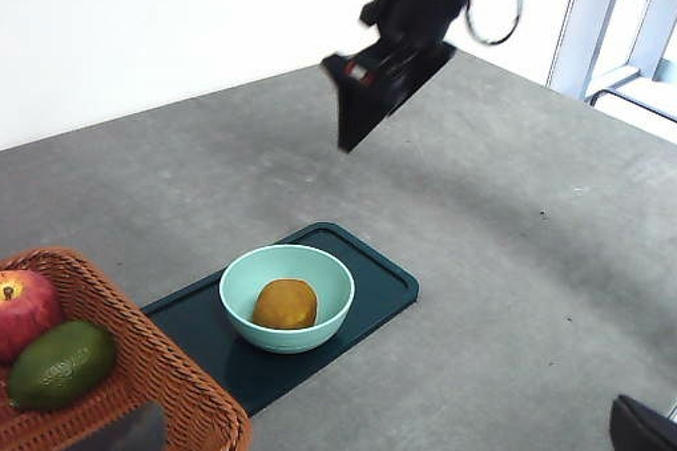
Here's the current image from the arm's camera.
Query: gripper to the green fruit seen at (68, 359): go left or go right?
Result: To reach the green fruit seen at (68, 359), the hand has to go left.
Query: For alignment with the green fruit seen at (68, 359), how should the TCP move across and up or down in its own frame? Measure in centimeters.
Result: In the gripper's frame, pointing the fingers straight at the green fruit seen at (68, 359) calls for a shift of 24.5 cm to the left and 15.3 cm down.
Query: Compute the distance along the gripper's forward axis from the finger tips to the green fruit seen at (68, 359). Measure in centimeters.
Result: The approach-axis offset between the TCP and the green fruit seen at (68, 359) is 30.3 cm.
